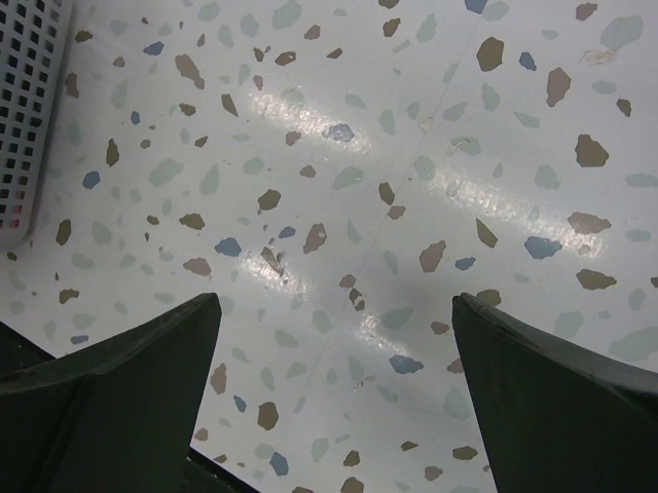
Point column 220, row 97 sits 268 mm from the camera.
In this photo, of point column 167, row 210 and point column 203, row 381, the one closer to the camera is point column 203, row 381.
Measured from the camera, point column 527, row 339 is 96 mm away.
